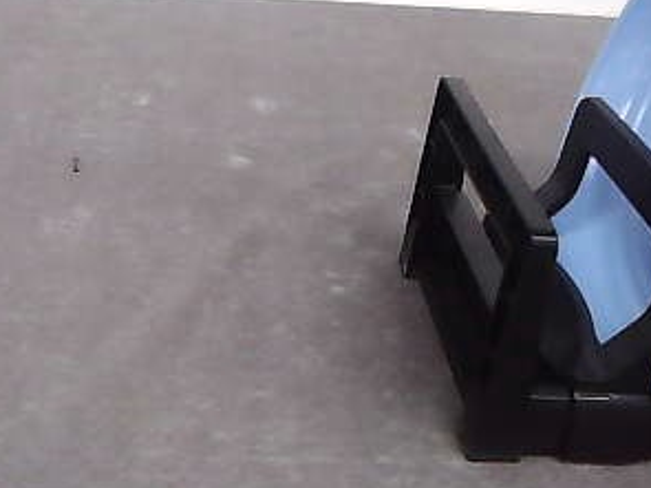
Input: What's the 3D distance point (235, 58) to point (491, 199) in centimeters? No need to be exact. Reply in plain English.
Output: The vector from point (235, 58) to point (491, 199) has a length of 32 centimetres.
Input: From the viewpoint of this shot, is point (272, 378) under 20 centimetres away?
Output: no
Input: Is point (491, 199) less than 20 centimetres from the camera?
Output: no
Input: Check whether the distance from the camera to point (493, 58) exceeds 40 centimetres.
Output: yes
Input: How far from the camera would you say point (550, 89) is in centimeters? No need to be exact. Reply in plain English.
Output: The z-distance from the camera to point (550, 89) is 62 centimetres.
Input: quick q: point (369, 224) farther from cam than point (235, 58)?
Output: no
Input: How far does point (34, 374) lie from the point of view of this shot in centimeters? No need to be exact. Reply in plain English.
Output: Looking through the camera, point (34, 374) is about 32 centimetres away.
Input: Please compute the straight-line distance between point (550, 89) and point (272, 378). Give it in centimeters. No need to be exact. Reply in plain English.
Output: Going straight from point (550, 89) to point (272, 378) covers 35 centimetres.
